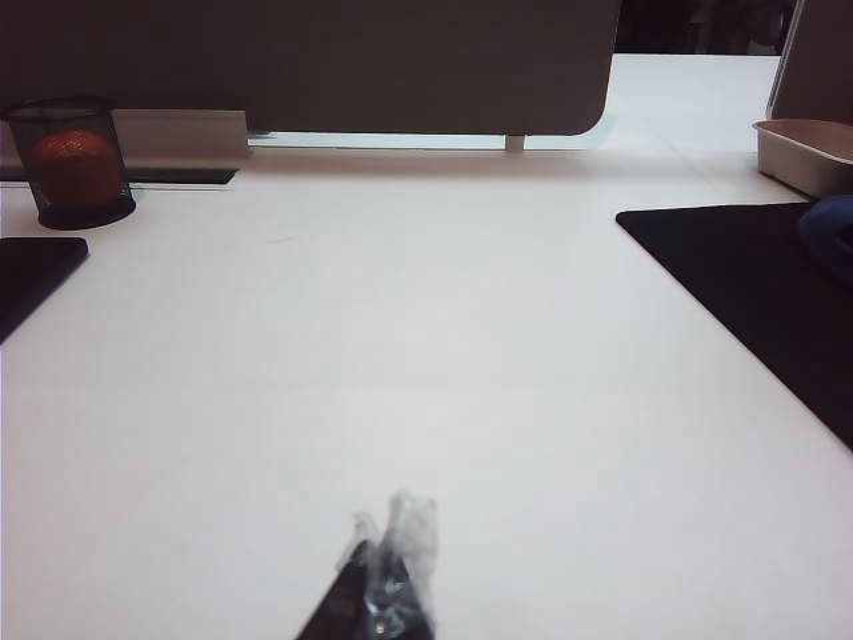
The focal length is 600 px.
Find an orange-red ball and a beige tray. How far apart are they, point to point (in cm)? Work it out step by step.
Orange-red ball: pixel (73, 160), depth ≈ 52.4 cm
Beige tray: pixel (807, 152), depth ≈ 60.7 cm
Gap in the image plane ≈ 68.2 cm
Depth gap = 60.7 - 52.4 = 8.3 cm
Distance = √(gap in the image plane² + depth gap²) = √(68.2² + 8.3²) = 68.7 cm
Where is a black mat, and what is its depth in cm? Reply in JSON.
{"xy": [760, 295], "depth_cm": 44.8}
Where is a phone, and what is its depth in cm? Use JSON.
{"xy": [29, 274], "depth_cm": 45.1}
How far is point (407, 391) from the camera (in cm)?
35.4
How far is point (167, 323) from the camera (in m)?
0.415
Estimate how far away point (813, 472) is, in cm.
30.3
